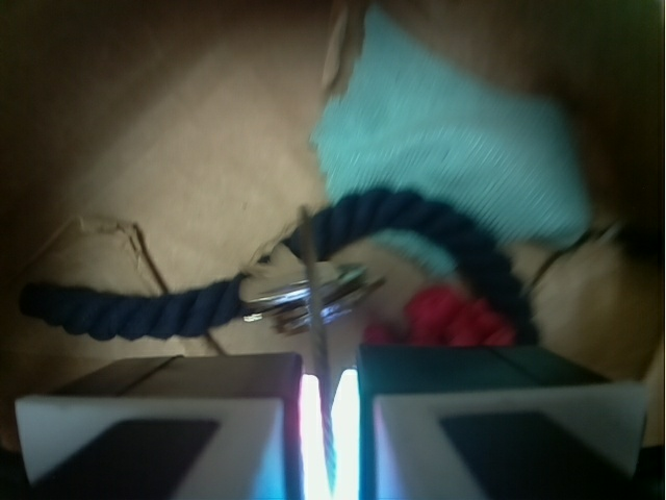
distance from camera to pixel 332,370? Roughly is fine. Tell me briefly.
=> Its depth is about 15 cm.
How much further from the lens than pixel 478,147 is pixel 401,275? Roughly is fine. Tell me briefly.
=> It's 3 cm deeper.
Depth of pixel 70,239 from the viewer? Roughly is fine. Tell me briefly.
=> It's 13 cm away.
the depth at pixel 250,146? Roughly is fine. Tell me briefly.
=> I'd estimate 14 cm.
Tell me the distance from the viewpoint to pixel 481,55. Roughly is fine. Tell me briefly.
=> It's roughly 13 cm from the lens.
